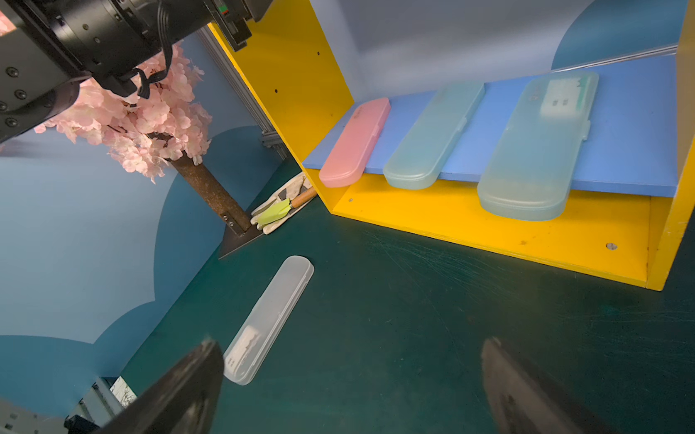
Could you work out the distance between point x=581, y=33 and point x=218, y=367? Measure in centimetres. 63.7 cm.
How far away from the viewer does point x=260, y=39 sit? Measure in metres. 0.451 m.
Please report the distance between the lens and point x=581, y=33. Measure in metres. 0.441 m.
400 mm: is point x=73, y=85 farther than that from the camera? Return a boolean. False
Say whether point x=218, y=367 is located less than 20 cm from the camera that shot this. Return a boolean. True
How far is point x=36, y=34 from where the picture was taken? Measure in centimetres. 20.0 cm.
